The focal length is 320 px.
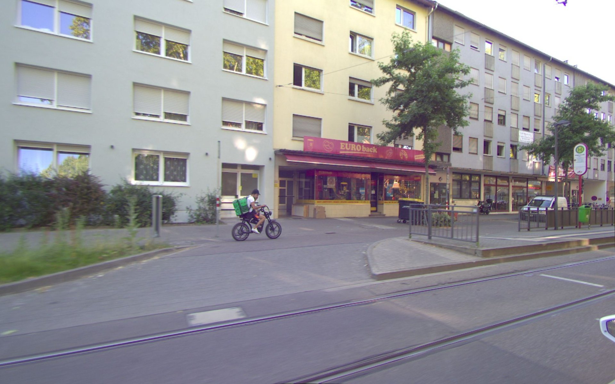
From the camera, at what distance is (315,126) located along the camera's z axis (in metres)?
18.7

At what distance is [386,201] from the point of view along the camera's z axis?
21.5m

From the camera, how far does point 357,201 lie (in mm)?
20138

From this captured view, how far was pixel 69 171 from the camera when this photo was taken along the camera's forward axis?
13256 mm

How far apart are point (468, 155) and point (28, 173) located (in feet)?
89.8

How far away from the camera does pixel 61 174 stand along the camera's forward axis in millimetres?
11574

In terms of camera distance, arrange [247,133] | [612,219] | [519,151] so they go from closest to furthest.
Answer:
[247,133] < [612,219] < [519,151]

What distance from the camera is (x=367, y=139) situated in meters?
20.9

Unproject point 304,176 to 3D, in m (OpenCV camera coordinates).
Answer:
(-0.32, -1.06, 19.74)

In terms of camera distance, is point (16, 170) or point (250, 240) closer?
point (250, 240)

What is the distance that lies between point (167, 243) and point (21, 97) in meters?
9.92

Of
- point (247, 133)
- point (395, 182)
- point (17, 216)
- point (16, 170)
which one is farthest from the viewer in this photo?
point (395, 182)

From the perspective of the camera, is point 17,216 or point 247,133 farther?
point 247,133

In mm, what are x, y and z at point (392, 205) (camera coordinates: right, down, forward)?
(5696, 771, 21730)

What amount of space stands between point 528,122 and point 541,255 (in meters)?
28.6

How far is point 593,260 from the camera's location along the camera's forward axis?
786 centimetres

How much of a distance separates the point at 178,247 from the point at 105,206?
6466 millimetres

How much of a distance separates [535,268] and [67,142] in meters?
16.3

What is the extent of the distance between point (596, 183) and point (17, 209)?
2130 inches

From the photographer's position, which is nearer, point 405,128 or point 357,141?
point 405,128

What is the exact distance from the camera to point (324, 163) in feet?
56.8

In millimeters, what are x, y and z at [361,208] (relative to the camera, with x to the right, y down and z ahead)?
(3345, 882, 20409)

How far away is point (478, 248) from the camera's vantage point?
736 centimetres
